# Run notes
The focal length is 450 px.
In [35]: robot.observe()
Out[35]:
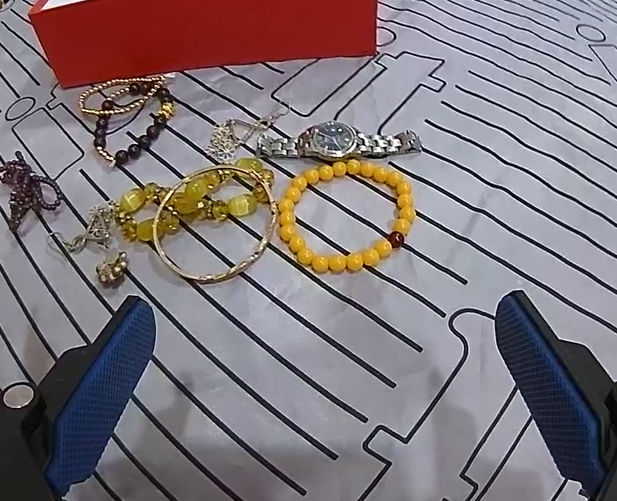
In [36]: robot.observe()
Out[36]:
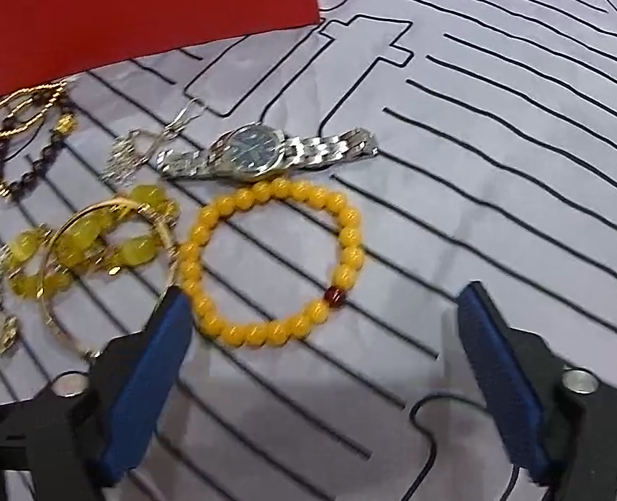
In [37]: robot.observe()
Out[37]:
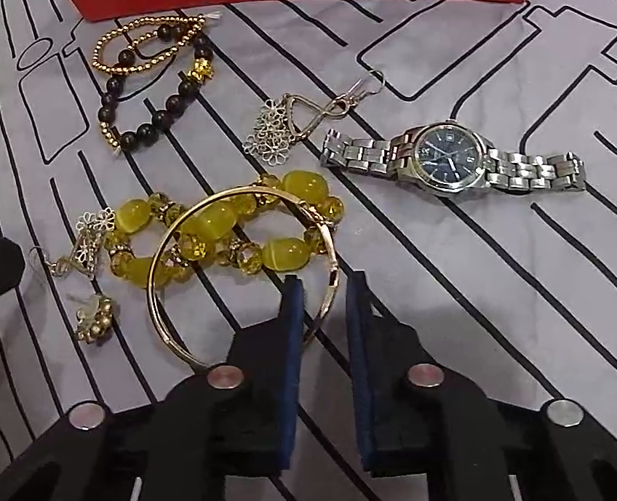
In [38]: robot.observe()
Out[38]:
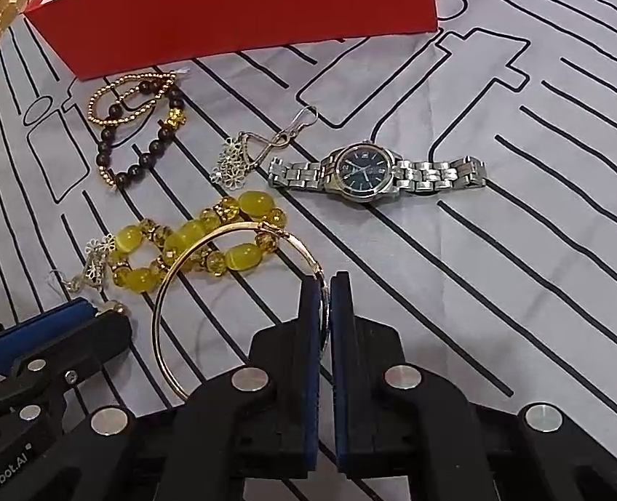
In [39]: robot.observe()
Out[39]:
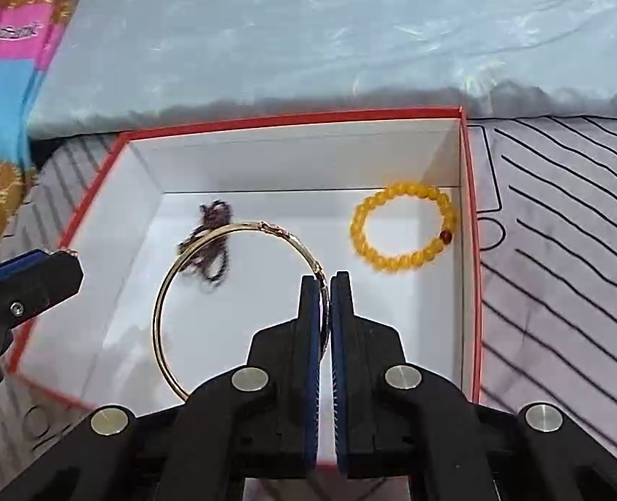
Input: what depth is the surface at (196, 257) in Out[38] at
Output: 7.2 inches
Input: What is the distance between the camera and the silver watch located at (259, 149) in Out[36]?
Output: 6.5 inches
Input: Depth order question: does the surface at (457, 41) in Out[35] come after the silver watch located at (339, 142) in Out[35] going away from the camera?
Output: yes
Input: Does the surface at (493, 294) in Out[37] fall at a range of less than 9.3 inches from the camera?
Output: yes
